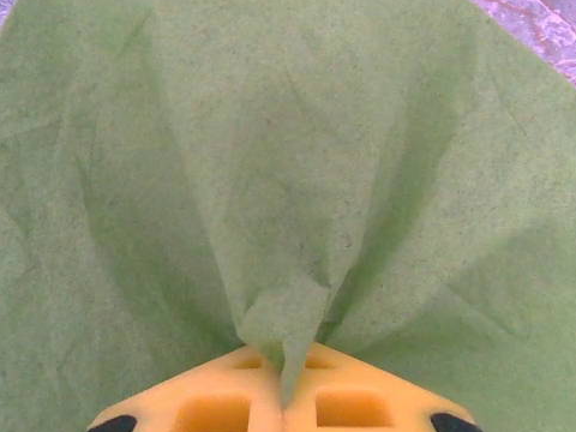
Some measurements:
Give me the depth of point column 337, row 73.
0.100 metres, roughly.
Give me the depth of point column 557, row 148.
0.106 metres, roughly.
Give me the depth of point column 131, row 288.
0.104 metres, roughly.
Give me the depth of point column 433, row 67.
0.106 metres, roughly.
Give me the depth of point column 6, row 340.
0.100 metres, roughly.
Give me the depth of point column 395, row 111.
0.103 metres, roughly.
